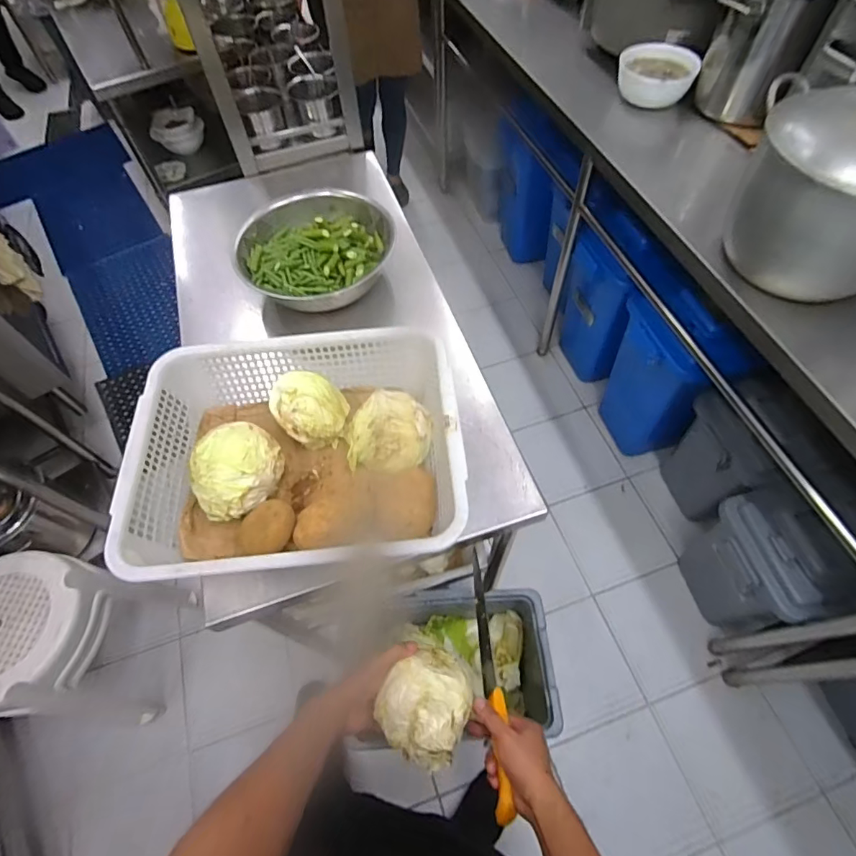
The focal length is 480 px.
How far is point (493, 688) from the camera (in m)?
0.69
